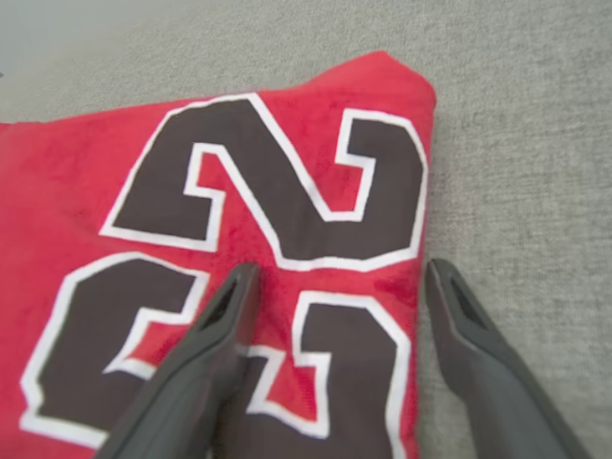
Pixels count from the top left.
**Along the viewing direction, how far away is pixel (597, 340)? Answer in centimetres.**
7.8 centimetres.

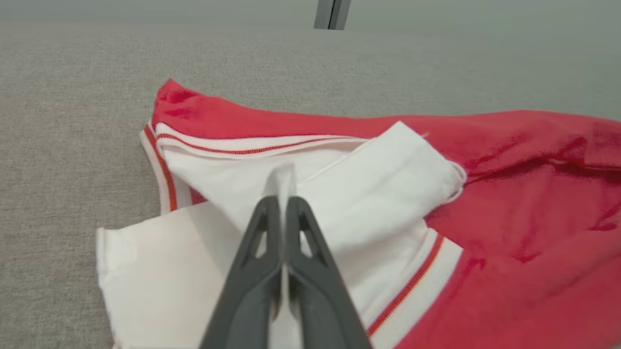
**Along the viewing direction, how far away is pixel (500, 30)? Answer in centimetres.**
80.2 centimetres.

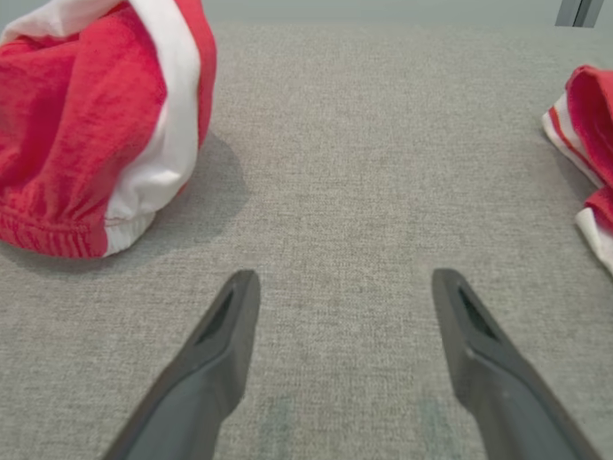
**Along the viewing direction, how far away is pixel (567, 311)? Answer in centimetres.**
14.9 centimetres.

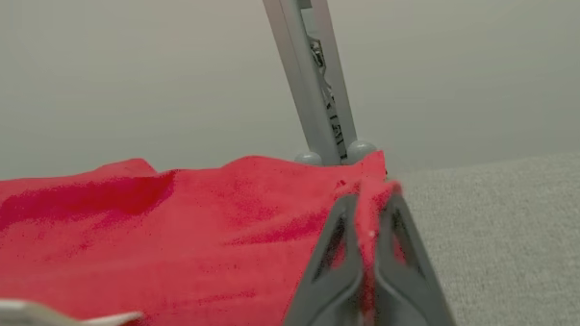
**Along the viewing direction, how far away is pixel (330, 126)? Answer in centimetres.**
59.2 centimetres.

